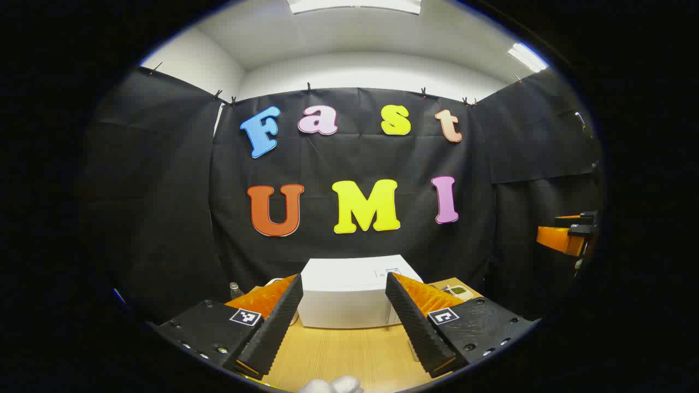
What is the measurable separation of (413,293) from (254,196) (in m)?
0.867

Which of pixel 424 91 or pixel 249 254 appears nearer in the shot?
pixel 249 254

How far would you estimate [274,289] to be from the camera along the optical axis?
109mm

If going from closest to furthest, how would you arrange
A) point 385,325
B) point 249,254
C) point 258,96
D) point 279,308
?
point 279,308 < point 385,325 < point 249,254 < point 258,96

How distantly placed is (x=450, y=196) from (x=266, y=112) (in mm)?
1188

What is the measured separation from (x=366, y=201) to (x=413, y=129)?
0.557 m

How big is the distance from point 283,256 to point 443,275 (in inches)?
35.22

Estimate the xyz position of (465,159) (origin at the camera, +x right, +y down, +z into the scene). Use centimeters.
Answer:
(71.2, -27.5, 86.4)

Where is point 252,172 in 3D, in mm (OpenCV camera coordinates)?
(-501, -156, 809)

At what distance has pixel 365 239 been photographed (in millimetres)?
836

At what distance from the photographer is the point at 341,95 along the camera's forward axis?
881mm

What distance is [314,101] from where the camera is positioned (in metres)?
0.875

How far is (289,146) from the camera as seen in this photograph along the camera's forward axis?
84.2cm

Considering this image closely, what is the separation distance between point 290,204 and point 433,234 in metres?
0.757

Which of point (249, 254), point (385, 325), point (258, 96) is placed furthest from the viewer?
point (258, 96)

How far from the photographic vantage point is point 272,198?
2.638ft

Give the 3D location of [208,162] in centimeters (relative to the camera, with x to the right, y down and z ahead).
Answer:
(-76.3, -22.3, 70.9)

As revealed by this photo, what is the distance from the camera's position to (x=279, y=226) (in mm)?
792

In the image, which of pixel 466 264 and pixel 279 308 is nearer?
pixel 279 308

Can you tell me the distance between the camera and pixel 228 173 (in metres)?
0.766

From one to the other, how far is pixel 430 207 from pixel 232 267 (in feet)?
3.726

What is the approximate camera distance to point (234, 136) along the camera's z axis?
80.1 centimetres
